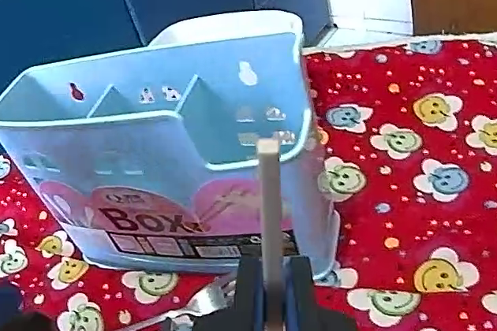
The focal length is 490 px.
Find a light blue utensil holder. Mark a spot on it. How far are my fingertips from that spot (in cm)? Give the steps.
Where the fingertips would meet: pixel (274, 283), depth ≈ 12.9 cm
Light blue utensil holder: pixel (134, 145), depth ≈ 22.8 cm
Forward = object depth − fingertip depth = 22.8 − 12.9 = 9.9 cm
Right of the fingertips ≈ -6.7 cm
Down from the fingertips ≈ -3.9 cm
Straight-line distance = √(forward² + right² + down²) = √(9.9² + (-6.7)² + (-3.9)²) = 12.6 cm
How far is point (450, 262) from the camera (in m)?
0.272
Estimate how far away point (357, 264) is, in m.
0.291
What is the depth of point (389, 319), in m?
0.239
